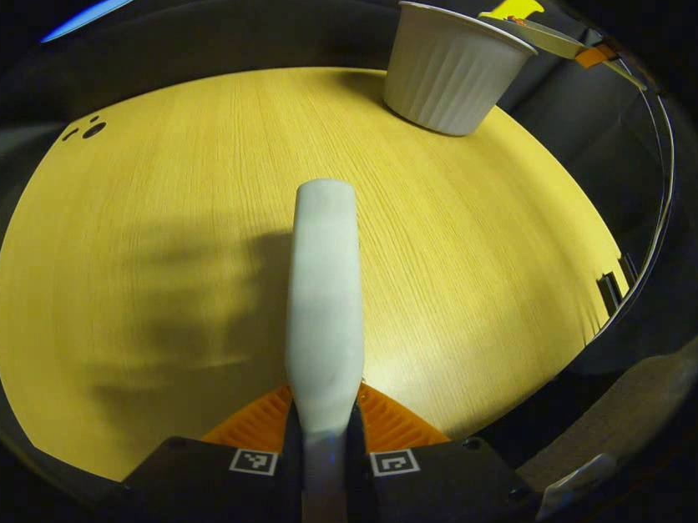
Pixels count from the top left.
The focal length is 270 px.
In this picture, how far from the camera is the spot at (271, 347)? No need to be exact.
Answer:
18 cm
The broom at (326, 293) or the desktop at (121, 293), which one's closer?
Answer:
The broom
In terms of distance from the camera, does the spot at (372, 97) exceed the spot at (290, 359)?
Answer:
Yes
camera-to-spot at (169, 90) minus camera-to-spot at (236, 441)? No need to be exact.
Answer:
24 cm
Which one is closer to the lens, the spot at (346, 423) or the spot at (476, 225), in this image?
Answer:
The spot at (346, 423)
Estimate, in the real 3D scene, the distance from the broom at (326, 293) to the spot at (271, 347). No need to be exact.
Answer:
10 cm
